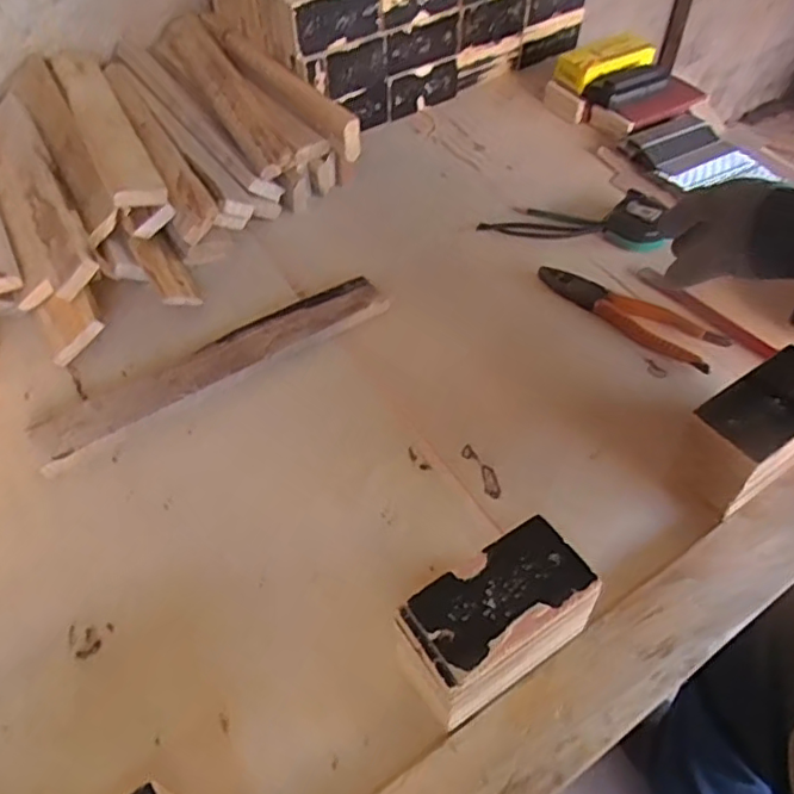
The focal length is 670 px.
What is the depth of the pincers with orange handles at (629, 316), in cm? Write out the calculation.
Edge pixels: (541, 281), (709, 366)
Physical size ≈ 18.6 cm
Size in pixels = √((709 - 541)² + (366 - 281)²) = 188 px
Depth = focal length × physical size / size in pixels = 670 × 18.6 / 188 = 66.3 cm
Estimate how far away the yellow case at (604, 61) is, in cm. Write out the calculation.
Edge pixels: (556, 83), (648, 42)
Physical size ≈ 12.8 cm
Size in pixels = √((648 - 556)² + (83 - 42)²) = 101 px
Depth = focal length × physical size / size in pixels = 670 × 12.8 / 101 = 84.9 cm
